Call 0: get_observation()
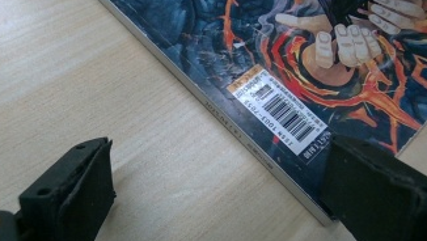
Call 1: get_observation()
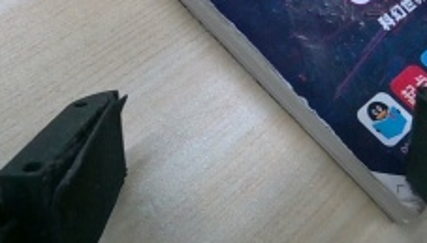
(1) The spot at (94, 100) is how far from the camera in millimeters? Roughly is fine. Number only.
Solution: 88
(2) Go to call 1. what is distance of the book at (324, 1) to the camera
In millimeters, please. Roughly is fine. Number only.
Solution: 125
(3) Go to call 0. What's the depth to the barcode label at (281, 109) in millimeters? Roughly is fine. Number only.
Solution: 117
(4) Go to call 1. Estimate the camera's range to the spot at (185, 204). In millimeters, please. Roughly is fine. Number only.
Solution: 111
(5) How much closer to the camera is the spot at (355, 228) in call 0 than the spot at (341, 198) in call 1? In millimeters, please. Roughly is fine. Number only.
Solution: 35
